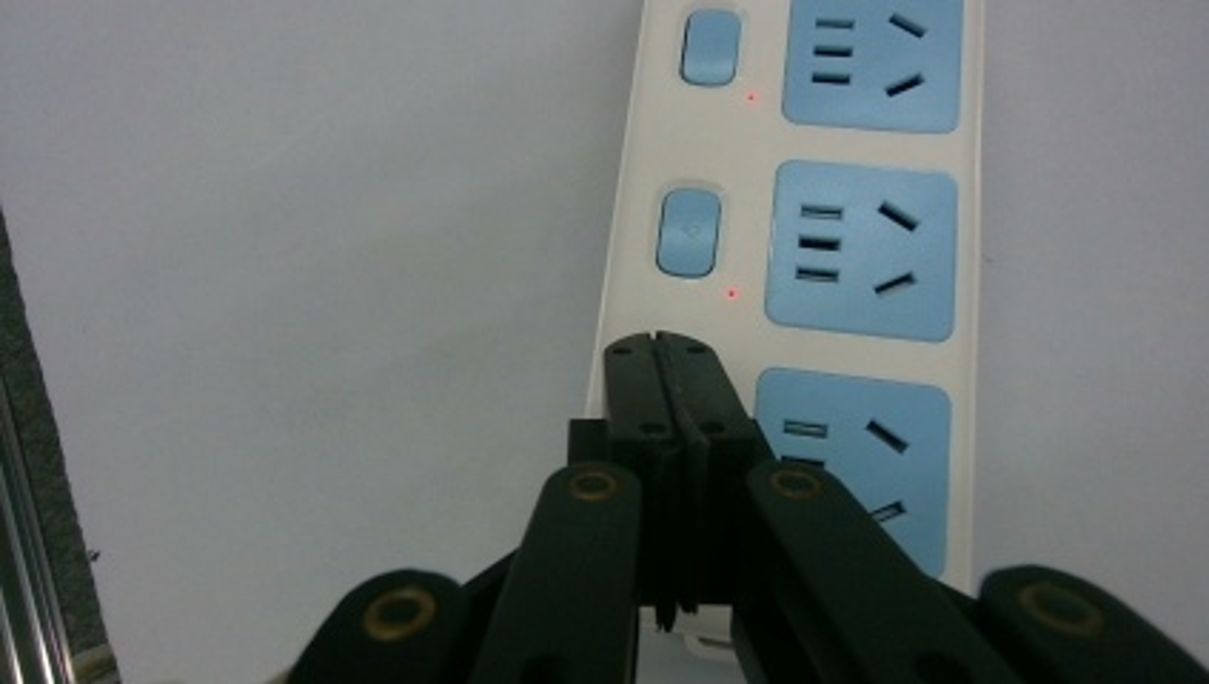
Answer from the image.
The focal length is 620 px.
Along its longest axis, how long is the blue rocker switch at pixel column 688, row 232?
(a) 29 mm
(b) 18 mm
b
How wide must the gripper open to fit around the blue rocker switch at pixel column 688, row 232 in mm?
11 mm
